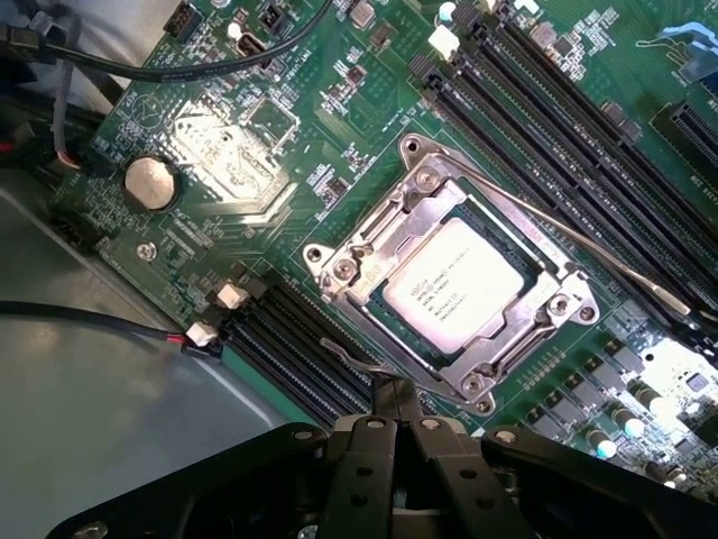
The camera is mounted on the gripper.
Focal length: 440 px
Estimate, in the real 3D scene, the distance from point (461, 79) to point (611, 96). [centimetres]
5.4
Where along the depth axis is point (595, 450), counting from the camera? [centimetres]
18.0
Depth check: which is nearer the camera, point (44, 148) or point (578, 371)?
point (44, 148)
